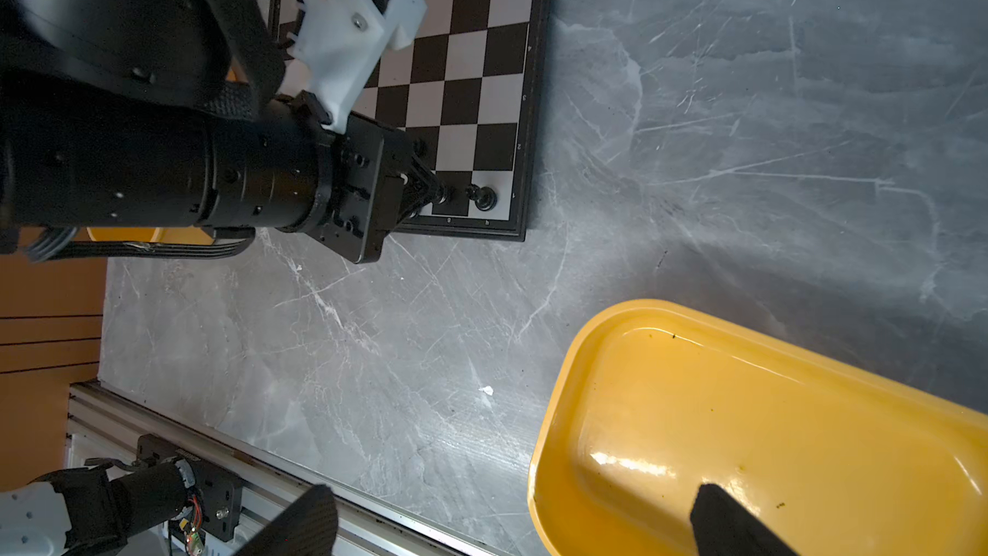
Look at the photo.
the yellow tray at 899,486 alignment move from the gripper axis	22.7cm right, 10.4cm down
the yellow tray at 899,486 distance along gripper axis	8.0cm
